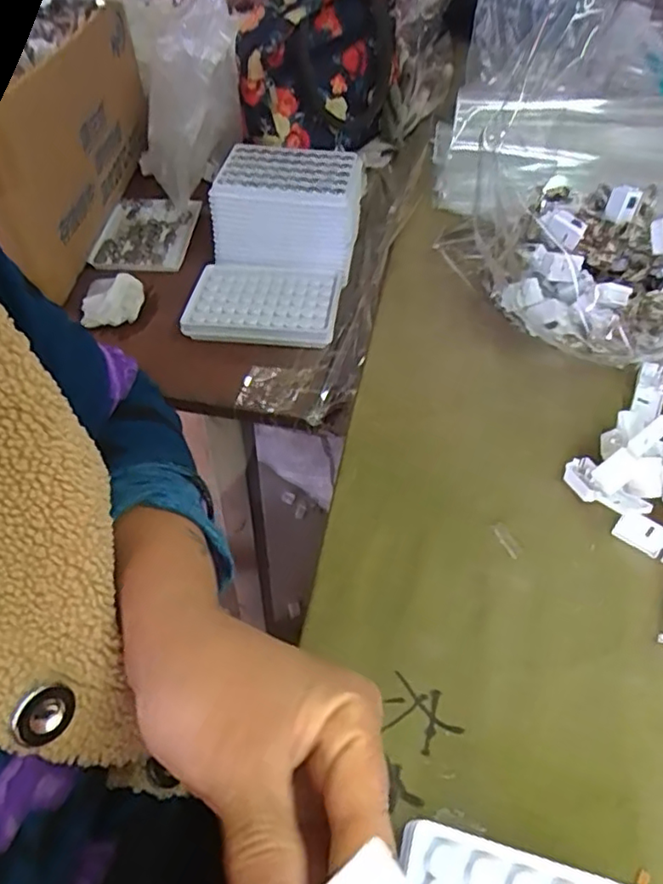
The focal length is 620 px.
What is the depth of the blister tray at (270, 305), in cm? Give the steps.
Opposite edges: (188, 301), (337, 312)
Actual size ≈ 13.3 cm
Size in the image = √((337 − 188)² + (312 − 301)²) = 149 px
Depth = focal length × actual size ÷ size in the image = 620 × 13.3 ÷ 149 = 55.3 cm
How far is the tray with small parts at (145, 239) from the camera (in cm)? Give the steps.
Opposite edges: (88, 263), (201, 202)
Actual size ≈ 13.3 cm
Size in the image = √((201 − 88)² + (263 − 202)²) = 128 px
Depth = focal length × actual size ÷ size in the image = 620 × 13.3 ÷ 128 = 64.4 cm
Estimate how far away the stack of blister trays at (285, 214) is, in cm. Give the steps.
Opposite edges: (210, 211), (360, 211)
Actual size ≈ 14.2 cm
Size in the image = 360 − 210 = 150 px
Depth = focal length × actual size ÷ size in the image = 620 × 14.2 ÷ 150 = 58.7 cm
